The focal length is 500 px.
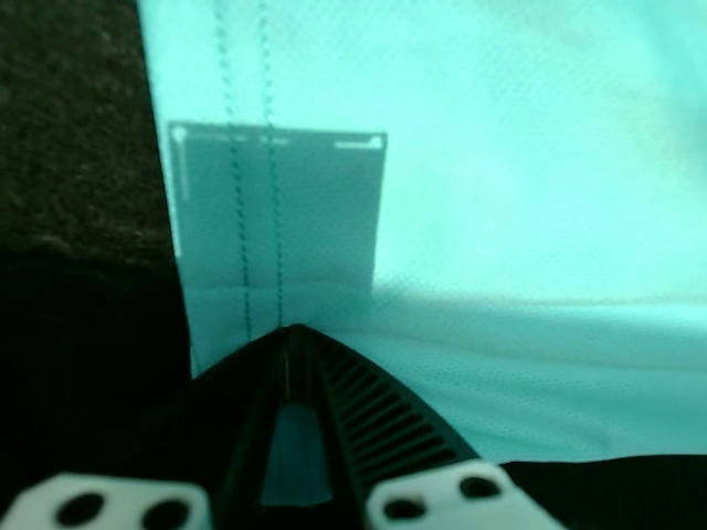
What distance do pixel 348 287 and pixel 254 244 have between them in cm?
2.6

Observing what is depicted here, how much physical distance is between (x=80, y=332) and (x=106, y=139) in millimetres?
48

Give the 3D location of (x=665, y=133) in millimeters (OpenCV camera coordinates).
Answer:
(77, -30, 119)

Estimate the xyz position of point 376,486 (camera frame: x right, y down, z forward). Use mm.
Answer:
(5, 34, 76)

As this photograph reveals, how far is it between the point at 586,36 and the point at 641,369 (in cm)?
10.0

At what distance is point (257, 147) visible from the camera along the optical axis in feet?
0.350

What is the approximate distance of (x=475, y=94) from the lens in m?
0.109

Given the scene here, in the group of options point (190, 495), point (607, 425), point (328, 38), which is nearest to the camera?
point (190, 495)

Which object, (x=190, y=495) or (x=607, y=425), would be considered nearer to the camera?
(x=190, y=495)

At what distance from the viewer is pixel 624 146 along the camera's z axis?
0.393 ft

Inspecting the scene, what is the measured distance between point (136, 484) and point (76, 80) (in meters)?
0.075

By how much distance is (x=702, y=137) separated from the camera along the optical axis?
120 millimetres

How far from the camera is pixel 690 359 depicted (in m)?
0.150

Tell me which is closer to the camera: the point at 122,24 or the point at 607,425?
the point at 122,24

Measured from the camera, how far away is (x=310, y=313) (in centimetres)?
12.7

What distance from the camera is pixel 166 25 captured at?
94 millimetres

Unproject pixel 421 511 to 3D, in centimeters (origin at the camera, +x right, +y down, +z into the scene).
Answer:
(1.1, 3.6, 7.3)

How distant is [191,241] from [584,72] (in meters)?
0.094

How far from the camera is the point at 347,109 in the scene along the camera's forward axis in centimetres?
10.6

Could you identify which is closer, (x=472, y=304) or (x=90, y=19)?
(x=90, y=19)

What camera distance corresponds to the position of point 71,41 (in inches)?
3.70

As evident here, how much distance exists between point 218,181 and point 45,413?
0.078m

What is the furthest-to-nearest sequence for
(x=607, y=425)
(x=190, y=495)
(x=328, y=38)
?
(x=607, y=425) > (x=328, y=38) > (x=190, y=495)
